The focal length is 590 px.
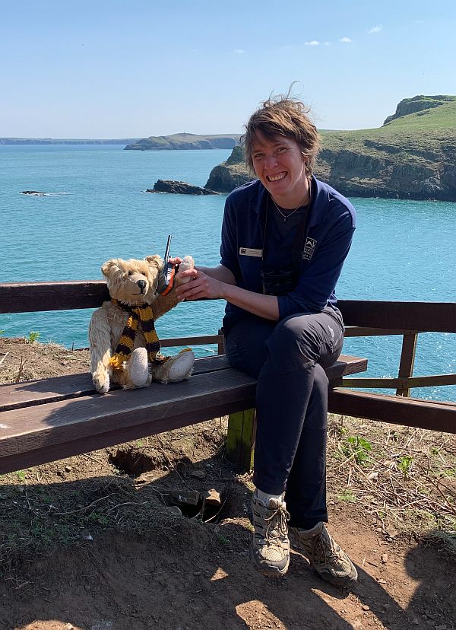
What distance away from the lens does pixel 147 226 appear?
45281 millimetres

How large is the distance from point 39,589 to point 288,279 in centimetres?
200

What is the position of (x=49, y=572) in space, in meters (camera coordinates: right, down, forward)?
(-0.85, 1.23, 2.83)

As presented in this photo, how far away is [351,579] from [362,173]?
7891cm

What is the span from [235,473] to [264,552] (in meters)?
1.42

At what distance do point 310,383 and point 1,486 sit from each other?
196 cm

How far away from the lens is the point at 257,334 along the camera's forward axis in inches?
129

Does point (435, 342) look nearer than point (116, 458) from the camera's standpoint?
No

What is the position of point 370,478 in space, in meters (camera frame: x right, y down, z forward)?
(0.99, 1.13, 4.08)

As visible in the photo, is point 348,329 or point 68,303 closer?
point 68,303

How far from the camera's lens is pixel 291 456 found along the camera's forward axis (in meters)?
2.85

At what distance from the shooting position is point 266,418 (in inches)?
113

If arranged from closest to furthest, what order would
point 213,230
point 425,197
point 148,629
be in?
point 148,629 → point 213,230 → point 425,197

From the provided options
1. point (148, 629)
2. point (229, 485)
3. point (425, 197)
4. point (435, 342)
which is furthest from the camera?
point (425, 197)

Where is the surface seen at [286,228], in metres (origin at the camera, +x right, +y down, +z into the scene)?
(0.33, -0.49, 3.36)

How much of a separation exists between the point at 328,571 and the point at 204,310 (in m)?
18.9

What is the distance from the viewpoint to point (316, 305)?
10.5ft

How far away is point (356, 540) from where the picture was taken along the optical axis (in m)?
3.48

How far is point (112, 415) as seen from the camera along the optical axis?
8.86ft

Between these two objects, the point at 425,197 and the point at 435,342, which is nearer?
the point at 435,342

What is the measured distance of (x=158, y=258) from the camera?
344 cm

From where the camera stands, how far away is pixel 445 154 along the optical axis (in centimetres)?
7612

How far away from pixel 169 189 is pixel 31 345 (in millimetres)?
71993
